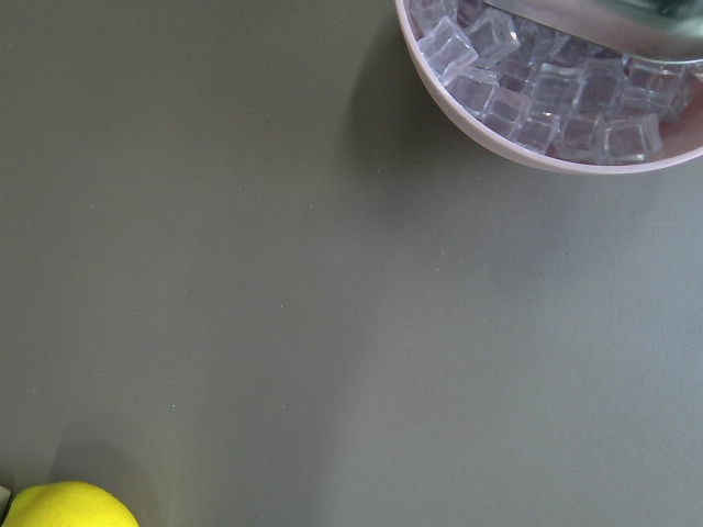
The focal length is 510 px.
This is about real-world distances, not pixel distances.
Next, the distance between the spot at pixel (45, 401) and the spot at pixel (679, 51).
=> They're about 16.2 inches apart.
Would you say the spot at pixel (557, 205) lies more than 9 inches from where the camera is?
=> Yes.
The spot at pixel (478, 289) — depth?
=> Depth: 12.7 inches.
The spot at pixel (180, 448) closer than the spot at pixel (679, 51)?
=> No.
